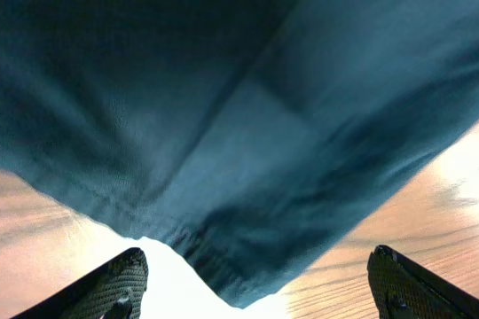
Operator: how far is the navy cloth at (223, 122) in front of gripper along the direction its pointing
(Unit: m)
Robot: Along where the gripper points, the separation between its tips and the navy cloth at (223, 122) is 0.049 m.
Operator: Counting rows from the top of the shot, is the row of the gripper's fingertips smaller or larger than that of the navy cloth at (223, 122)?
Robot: The row number is larger for the gripper's fingertips.
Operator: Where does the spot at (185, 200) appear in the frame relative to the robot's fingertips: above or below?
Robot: In the frame, the spot at (185, 200) is above the robot's fingertips.
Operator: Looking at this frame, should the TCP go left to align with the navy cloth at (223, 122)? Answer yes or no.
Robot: yes
